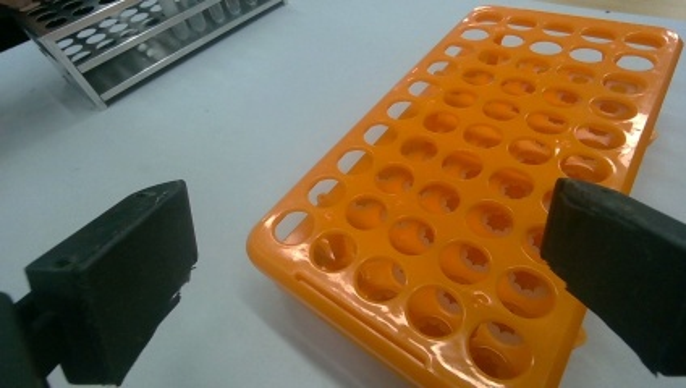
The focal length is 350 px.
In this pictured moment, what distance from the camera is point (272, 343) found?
0.171 meters

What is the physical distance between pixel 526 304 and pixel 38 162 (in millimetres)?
370

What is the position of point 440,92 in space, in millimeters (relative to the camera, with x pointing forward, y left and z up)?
(196, -55, 56)

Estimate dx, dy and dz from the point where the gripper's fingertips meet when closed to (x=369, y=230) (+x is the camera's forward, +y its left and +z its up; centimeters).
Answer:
(3.2, -0.2, -0.9)

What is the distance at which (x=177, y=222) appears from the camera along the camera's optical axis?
0.259 ft

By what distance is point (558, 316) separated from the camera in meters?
0.113

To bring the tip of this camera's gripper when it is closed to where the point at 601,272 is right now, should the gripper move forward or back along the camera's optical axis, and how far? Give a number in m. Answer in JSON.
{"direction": "back", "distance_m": 0.042}

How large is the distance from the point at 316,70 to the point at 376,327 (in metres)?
0.259

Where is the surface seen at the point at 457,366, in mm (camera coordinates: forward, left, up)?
(109, -36, -54)

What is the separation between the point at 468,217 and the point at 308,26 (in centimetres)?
31.6

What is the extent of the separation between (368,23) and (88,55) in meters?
0.265

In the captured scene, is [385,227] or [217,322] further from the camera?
[217,322]

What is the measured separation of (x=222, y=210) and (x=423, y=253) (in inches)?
5.72

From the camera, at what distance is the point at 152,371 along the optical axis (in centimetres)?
17.1

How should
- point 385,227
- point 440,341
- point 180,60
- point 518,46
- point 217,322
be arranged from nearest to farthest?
1. point 440,341
2. point 385,227
3. point 217,322
4. point 518,46
5. point 180,60

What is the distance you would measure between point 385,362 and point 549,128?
0.436 ft

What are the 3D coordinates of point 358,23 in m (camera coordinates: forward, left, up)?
(0.367, -0.017, 0.178)

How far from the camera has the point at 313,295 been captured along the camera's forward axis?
134 millimetres

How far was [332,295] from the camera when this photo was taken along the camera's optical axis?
13.1 centimetres

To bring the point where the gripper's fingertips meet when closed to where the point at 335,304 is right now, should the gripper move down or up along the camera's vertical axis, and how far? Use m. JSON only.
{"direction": "down", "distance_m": 0.034}

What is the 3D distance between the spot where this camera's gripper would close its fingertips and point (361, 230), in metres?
0.034

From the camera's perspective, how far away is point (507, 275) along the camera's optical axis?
12.6cm

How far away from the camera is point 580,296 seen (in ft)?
0.251

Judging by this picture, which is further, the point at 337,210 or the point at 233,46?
the point at 233,46

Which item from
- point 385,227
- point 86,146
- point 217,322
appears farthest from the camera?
point 86,146

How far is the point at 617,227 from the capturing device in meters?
0.066

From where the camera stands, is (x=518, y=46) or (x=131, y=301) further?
(x=518, y=46)
